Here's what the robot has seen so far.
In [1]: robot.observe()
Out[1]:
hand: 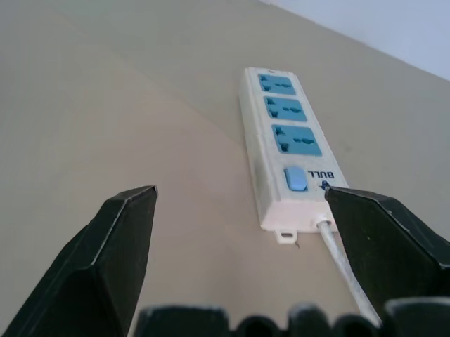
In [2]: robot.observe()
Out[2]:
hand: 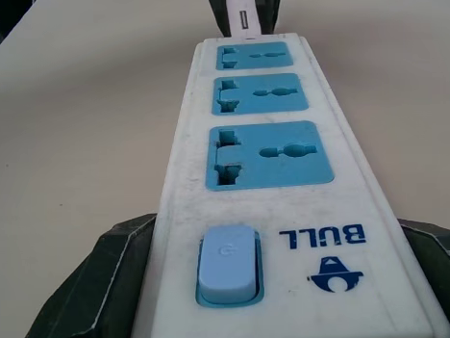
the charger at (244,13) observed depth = 0.241 meters.
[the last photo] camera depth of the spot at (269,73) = 0.155 meters.
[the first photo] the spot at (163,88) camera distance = 0.325 meters.
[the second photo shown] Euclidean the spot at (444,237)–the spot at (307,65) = 0.106 meters.
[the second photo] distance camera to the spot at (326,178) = 0.093 meters.
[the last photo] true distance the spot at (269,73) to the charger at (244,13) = 0.104 meters.
